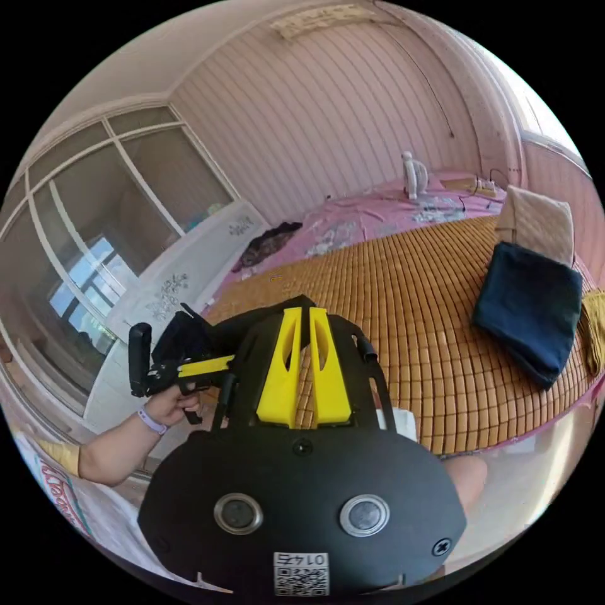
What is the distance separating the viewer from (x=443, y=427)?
0.229m

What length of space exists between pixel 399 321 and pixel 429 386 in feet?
0.635

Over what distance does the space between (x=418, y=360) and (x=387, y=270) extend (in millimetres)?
365

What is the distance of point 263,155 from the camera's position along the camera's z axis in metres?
1.455

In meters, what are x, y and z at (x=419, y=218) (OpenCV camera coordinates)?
(0.592, -0.454, 0.725)

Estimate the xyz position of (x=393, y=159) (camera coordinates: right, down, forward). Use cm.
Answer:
(85.3, -141.2, 119.2)

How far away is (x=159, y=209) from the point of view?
1082mm

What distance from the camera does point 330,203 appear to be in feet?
5.214

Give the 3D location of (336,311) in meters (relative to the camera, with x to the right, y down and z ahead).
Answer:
(0.112, 0.014, 0.597)

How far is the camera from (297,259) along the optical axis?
1.033m

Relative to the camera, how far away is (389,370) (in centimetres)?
37.5

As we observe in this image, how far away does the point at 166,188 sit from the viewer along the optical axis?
1141 millimetres

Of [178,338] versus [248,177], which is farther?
[248,177]

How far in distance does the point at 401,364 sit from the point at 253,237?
75.13 inches

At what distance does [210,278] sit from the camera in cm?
138.3

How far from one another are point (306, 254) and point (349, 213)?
519 millimetres

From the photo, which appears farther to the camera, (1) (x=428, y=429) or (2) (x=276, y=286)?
(2) (x=276, y=286)

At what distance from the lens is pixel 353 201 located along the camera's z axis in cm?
133.9

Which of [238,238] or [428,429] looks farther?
[238,238]

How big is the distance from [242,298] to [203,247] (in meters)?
0.773

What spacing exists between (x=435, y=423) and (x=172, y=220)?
198.6cm

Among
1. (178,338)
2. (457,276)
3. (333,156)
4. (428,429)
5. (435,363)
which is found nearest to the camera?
(428,429)

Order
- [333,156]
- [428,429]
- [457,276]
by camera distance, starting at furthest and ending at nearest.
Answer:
[333,156] → [457,276] → [428,429]
